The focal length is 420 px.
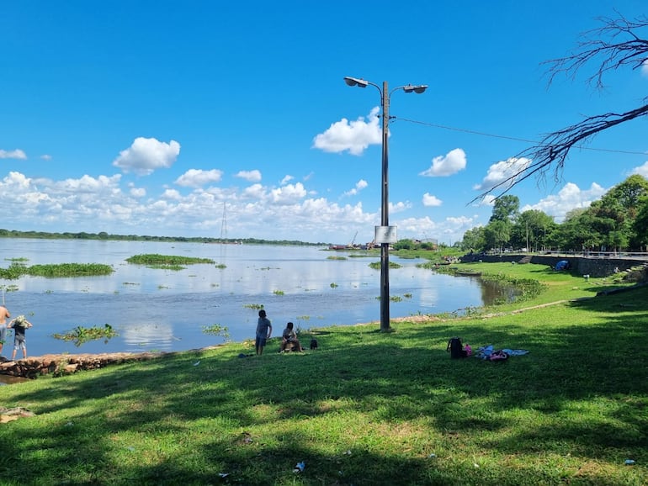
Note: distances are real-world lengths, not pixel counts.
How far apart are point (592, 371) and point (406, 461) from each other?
4113 mm

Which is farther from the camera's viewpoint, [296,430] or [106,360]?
[106,360]

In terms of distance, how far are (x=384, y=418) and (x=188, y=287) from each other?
38.9 m

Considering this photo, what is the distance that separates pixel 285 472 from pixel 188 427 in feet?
6.44

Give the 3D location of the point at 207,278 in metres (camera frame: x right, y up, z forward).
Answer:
(-14.32, -4.39, 51.62)

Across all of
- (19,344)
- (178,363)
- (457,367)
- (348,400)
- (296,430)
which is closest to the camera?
(296,430)

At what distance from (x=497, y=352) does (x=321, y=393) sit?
11.4 feet

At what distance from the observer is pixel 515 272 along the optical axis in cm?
5512

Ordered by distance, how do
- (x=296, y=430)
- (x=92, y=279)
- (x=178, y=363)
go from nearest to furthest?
(x=296, y=430), (x=178, y=363), (x=92, y=279)

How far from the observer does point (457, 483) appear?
3.94 meters

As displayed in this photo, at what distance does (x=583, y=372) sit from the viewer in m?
6.65

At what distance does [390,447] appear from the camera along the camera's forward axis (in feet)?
15.6

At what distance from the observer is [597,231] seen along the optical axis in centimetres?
5962

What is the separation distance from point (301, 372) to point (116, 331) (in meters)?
16.7

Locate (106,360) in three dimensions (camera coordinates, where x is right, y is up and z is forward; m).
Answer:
(-6.87, -3.71, 13.27)

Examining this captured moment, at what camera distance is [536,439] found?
4.63 metres

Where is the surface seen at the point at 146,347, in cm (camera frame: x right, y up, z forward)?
(-757, -448, 1795)

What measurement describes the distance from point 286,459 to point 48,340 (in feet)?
63.2

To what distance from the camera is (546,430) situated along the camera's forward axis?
4801mm

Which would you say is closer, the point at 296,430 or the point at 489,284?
the point at 296,430

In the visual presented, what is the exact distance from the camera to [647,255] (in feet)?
136

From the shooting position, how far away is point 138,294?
35719mm

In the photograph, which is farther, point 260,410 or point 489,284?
point 489,284
